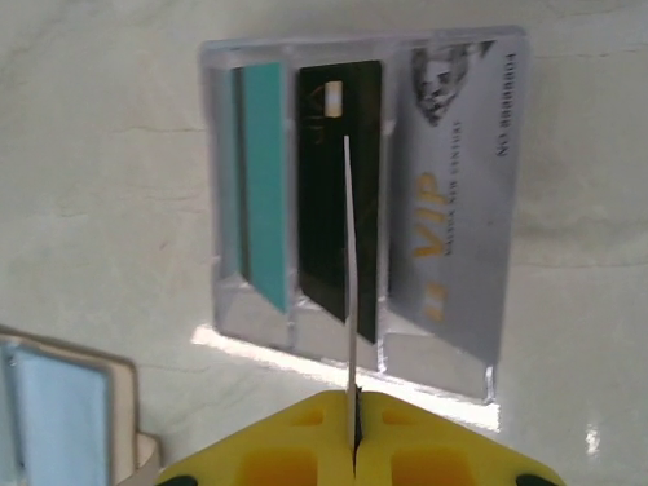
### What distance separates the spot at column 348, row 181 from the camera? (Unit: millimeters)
The camera is 149 mm from the spot at column 348, row 181.

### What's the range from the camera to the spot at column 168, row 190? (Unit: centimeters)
Roughly 23.6 cm.

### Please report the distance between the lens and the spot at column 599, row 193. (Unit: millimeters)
That's 177 mm.

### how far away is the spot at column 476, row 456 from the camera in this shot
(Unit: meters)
The spot at column 476, row 456 sits about 0.067 m away.

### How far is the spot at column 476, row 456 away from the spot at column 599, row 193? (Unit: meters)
Looks like 0.143 m.

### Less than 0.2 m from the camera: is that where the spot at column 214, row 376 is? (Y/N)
N

